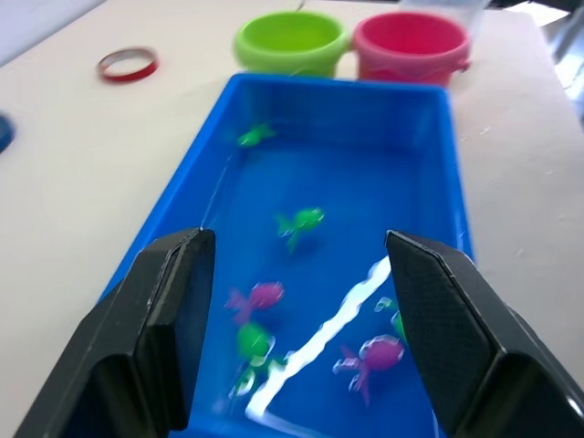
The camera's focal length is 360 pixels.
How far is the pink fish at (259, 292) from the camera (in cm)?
25.0
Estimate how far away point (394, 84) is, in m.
0.32
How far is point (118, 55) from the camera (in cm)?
54.3
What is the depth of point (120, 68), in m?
0.53
